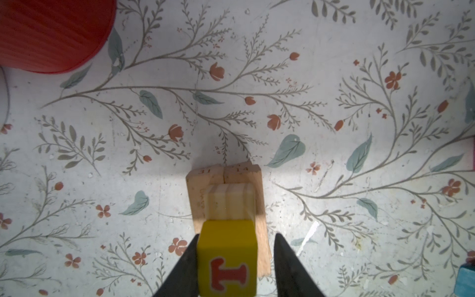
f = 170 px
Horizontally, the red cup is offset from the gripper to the left.
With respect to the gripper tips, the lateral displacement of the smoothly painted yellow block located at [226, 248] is 0.5 centimetres left.
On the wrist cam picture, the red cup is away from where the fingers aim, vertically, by 10.0 centimetres up.
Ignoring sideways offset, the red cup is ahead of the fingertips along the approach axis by 5.0 centimetres.
